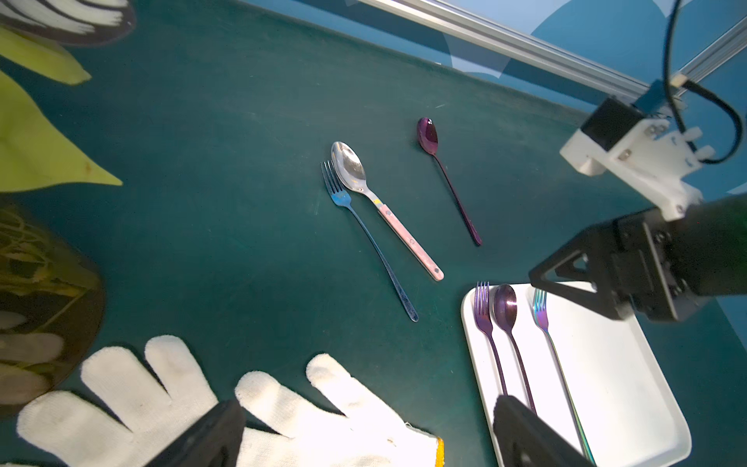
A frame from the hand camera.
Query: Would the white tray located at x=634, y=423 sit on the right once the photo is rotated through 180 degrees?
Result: no
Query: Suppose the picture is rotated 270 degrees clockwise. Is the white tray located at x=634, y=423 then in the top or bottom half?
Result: top
